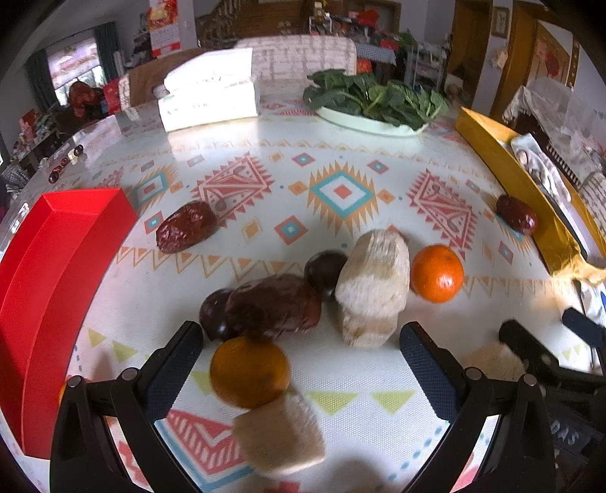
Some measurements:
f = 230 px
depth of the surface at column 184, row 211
approximately 12.9 centimetres
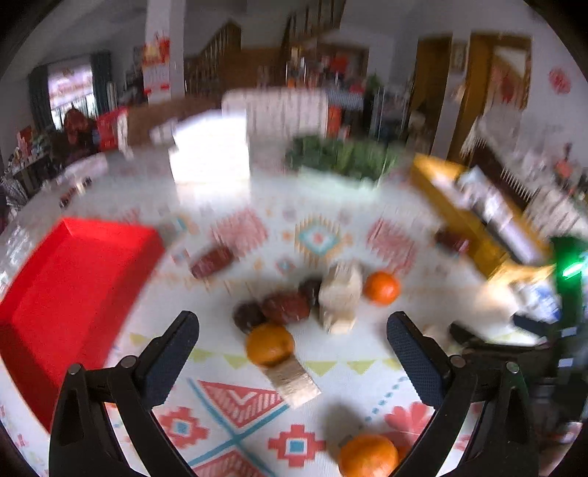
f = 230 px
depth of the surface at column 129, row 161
approximately 45.7 centimetres
